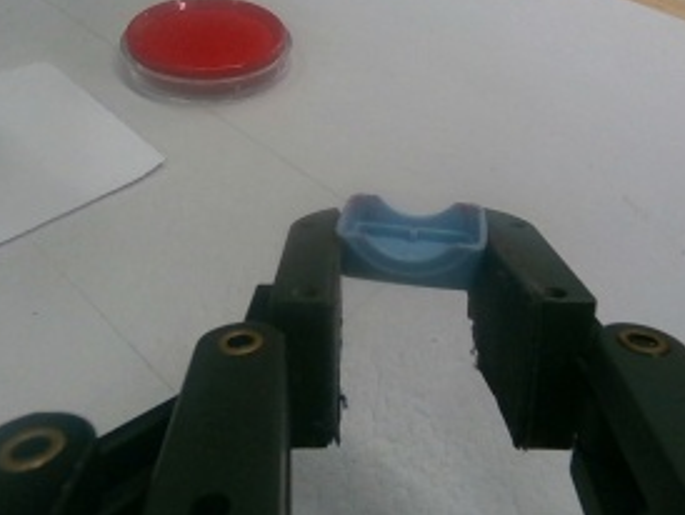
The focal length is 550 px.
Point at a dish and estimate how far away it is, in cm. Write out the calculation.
Pixel: (208, 43)
Opposite edges: (123, 47), (288, 47)
Size in the image = 288 − 123 = 165 px
True size ≈ 7.5 cm
Depth = focal length × true size ÷ size in the image = 550 × 7.5 ÷ 165 = 25.0 cm
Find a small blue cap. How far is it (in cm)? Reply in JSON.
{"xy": [411, 241], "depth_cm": 8.5}
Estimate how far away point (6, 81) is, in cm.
24.4
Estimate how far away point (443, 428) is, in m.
0.15
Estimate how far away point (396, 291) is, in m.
0.18
